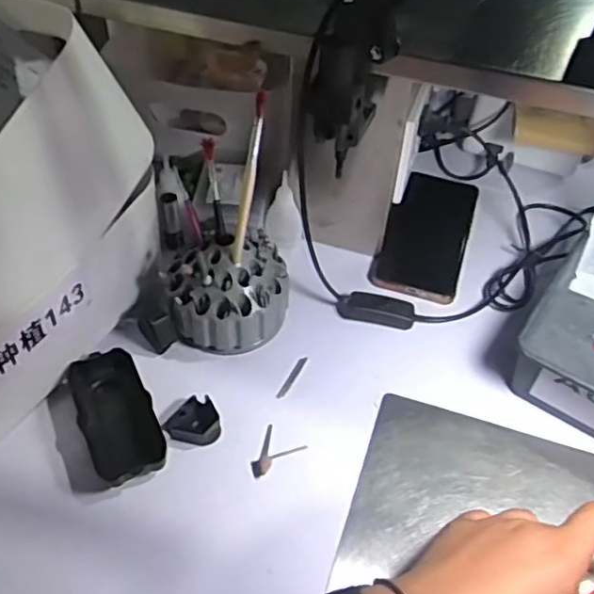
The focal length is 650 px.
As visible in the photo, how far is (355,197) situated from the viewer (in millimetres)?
590

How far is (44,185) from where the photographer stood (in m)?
0.415

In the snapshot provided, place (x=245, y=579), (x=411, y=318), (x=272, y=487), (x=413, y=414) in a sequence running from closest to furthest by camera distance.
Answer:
(x=245, y=579) → (x=272, y=487) → (x=413, y=414) → (x=411, y=318)

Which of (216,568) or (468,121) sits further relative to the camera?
(468,121)

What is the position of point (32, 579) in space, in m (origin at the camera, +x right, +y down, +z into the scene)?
(-0.173, 0.185, 0.424)

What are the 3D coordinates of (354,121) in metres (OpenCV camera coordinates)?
(0.040, -0.122, 0.455)

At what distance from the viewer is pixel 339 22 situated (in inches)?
15.87

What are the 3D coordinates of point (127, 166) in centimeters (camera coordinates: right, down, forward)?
(-12.3, -9.5, 47.4)

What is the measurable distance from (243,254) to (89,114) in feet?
0.515

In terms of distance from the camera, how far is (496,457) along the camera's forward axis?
503mm

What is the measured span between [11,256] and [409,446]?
0.316 m

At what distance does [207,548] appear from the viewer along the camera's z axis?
438 millimetres

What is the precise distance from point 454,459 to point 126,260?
30.2 centimetres

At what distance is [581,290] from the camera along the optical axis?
611 mm

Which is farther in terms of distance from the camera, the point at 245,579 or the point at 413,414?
the point at 413,414

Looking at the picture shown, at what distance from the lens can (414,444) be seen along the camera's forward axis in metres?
0.503

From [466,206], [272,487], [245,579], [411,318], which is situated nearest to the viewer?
[245,579]

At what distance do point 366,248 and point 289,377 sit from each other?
15.8cm

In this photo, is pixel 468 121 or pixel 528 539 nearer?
pixel 528 539

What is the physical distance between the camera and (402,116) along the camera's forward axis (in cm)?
51.6

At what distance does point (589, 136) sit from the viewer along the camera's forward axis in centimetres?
62.8

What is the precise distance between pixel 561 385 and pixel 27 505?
15.75 inches

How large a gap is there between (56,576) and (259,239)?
285 mm
